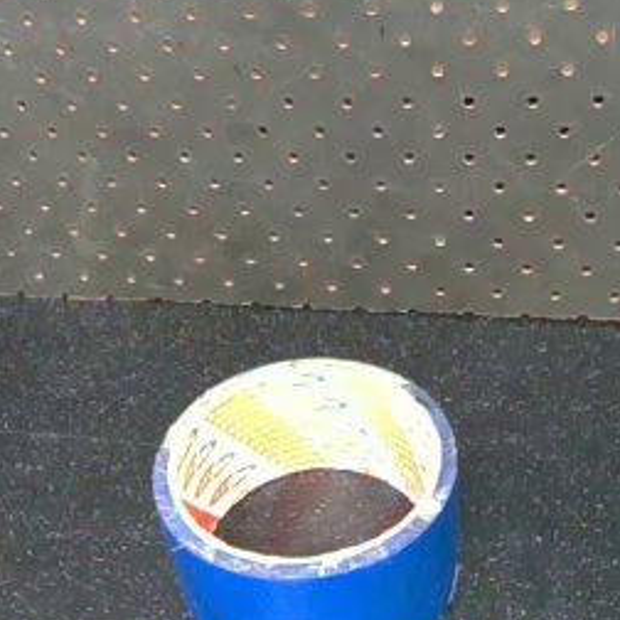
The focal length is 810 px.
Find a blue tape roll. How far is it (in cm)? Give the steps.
Position in the image: (333, 611)
Edges: (161, 518), (456, 511)
Span in the image = √((456 - 161)² + (518 - 511)²) = 295 px
True span ≈ 8.4 cm
Distance = focal length · true span / span in the image = 810 · 8.4 / 295 = 23.1 cm
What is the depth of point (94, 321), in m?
0.398
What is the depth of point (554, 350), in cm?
35.0
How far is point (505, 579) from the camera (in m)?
0.257
